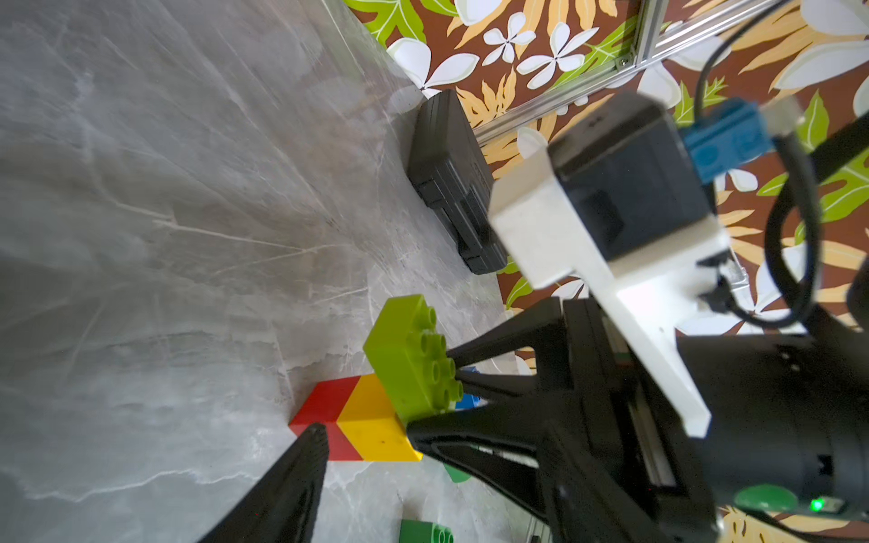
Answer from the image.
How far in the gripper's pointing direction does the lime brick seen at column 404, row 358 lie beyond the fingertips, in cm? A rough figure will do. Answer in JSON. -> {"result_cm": 3}
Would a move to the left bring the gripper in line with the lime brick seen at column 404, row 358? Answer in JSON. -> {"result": true}
